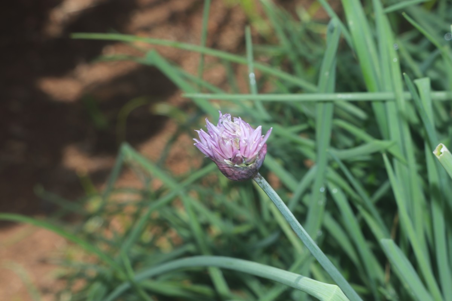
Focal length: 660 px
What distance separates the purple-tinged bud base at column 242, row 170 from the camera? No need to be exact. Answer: 23 centimetres.
